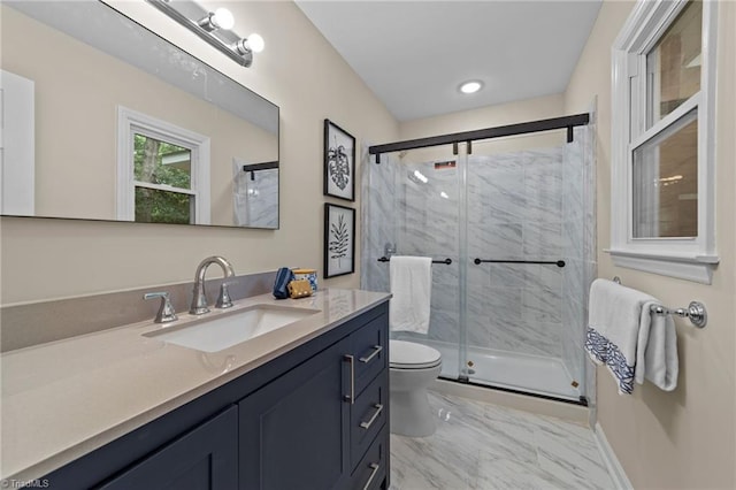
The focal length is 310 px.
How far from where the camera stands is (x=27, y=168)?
2.43 feet

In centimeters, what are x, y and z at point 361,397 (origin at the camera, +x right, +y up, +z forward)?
(-2, -56, 114)

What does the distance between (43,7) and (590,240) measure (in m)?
2.50

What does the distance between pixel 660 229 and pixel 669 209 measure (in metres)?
0.09

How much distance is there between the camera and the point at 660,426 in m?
1.11

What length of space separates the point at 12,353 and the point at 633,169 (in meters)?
2.21

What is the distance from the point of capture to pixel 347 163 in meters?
2.22

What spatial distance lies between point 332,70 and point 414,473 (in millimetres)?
2396

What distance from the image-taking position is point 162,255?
1.04 meters

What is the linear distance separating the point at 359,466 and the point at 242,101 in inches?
60.3

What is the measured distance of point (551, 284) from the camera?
249cm

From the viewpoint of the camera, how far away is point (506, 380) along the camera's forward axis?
2271mm

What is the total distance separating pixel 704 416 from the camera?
0.86m

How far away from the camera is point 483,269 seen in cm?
264

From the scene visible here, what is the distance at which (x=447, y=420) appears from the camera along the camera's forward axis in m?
1.94

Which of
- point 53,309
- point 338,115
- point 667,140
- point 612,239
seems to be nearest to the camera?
point 53,309

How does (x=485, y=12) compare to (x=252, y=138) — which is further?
(x=485, y=12)

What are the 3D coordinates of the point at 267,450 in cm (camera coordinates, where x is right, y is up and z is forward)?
(-23, -47, 70)

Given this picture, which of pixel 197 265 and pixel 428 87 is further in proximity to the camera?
pixel 428 87

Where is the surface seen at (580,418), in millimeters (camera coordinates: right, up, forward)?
(1315, -1073, 1904)

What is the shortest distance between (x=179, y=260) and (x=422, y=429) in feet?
5.22

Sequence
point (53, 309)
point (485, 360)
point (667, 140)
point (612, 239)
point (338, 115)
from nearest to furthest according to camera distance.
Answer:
point (53, 309) → point (667, 140) → point (612, 239) → point (338, 115) → point (485, 360)

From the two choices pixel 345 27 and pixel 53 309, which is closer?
pixel 53 309
